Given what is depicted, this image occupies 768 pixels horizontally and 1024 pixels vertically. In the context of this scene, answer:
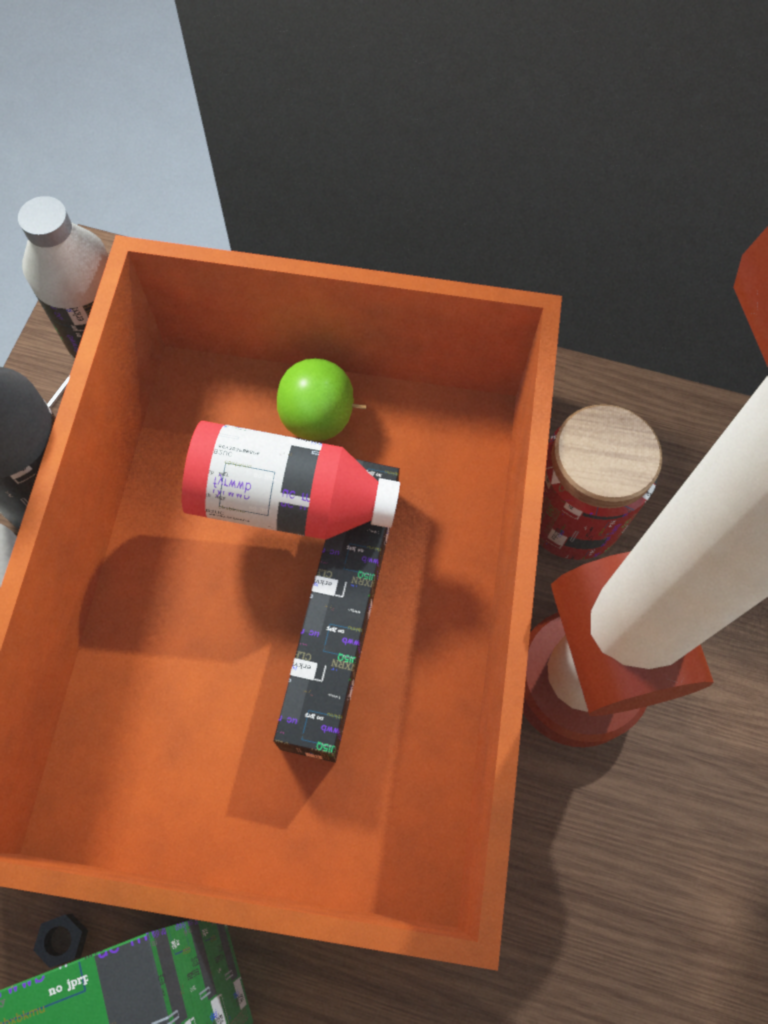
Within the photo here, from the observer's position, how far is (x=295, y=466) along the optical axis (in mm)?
547

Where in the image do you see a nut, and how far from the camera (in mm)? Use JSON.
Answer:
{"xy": [46, 937], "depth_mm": 538}

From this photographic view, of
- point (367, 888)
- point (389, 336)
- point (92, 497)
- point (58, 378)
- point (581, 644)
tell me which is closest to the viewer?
point (581, 644)

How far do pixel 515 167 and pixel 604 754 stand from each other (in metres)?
0.592

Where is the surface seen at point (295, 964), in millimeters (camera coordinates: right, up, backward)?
(-54, -276, -544)

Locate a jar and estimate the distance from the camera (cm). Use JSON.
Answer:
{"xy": [596, 480], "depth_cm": 54.7}

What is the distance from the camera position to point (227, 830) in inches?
22.42

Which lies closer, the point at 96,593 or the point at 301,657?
the point at 301,657

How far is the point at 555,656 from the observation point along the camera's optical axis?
55.6cm

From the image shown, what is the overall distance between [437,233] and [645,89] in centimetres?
30.2

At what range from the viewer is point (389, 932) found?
0.443m

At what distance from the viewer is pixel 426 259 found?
1.069 m

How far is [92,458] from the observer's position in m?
0.585

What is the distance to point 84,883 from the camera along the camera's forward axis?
0.449 meters

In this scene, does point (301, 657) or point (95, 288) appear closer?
point (301, 657)

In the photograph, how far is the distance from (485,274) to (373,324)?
0.476 metres

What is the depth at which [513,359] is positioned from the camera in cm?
64.3

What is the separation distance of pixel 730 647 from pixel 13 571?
47.1 centimetres

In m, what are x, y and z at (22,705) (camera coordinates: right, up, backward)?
(-0.216, -0.116, -0.533)
